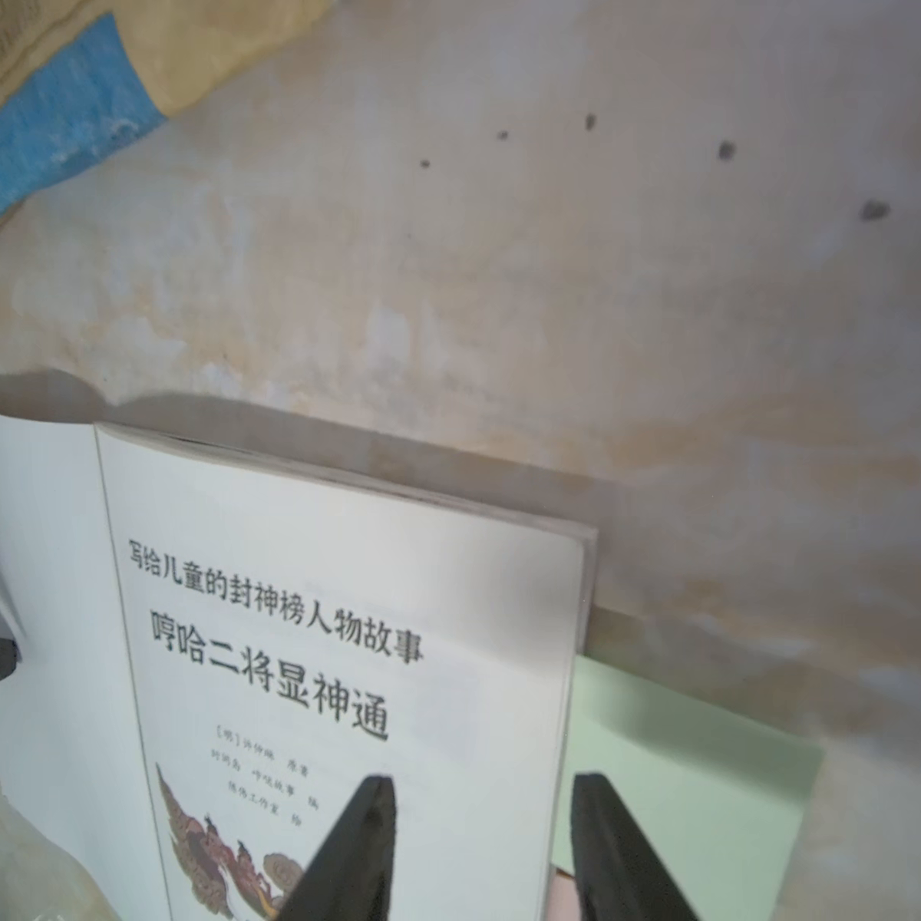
* **required lateral move for the green sticky note:** right
* **the green sticky note depth value (cm):** 11
